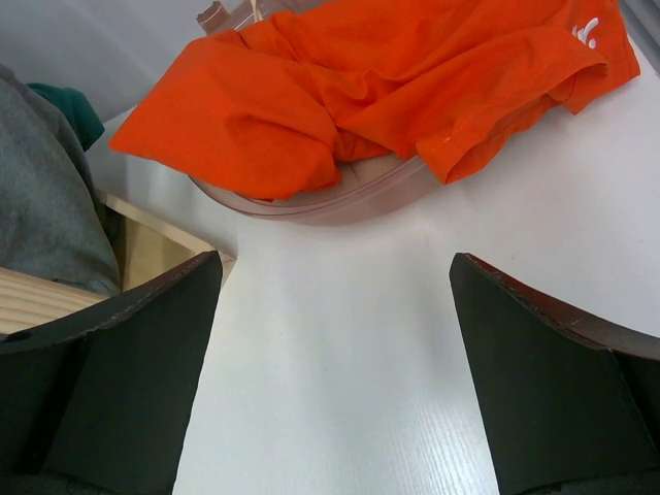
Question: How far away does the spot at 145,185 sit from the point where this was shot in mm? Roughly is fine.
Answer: About 639 millimetres from the camera.

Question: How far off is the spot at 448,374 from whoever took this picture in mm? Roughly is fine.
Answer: The camera is 372 millimetres from the spot at 448,374.

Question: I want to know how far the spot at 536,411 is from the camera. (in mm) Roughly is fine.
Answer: I'd estimate 89 millimetres.

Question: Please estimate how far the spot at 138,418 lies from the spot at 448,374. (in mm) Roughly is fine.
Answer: Roughly 330 millimetres.

